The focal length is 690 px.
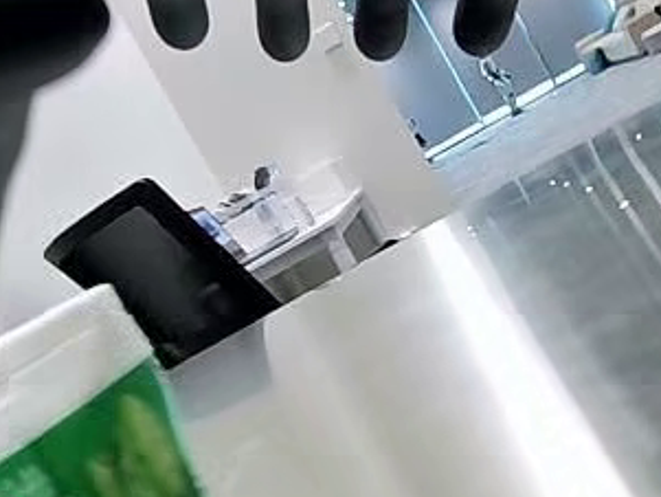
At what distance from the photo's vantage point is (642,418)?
25.6cm

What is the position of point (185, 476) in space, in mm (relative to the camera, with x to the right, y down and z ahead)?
(-30, 46, 149)

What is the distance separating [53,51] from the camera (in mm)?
55

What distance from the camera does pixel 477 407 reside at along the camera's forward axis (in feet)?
0.962

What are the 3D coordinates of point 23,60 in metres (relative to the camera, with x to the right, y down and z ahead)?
(-0.024, -0.015, 0.054)

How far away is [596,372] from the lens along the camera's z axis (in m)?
0.280

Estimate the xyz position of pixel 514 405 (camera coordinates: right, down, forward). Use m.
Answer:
(0.073, 0.062, 0.286)

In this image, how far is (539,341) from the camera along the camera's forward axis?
30.8 centimetres

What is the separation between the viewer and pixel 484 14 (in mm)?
170

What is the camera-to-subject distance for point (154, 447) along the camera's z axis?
0.146 meters

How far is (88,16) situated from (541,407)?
0.258 m

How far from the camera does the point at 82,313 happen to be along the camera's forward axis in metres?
0.143

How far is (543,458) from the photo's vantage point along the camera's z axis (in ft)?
0.857
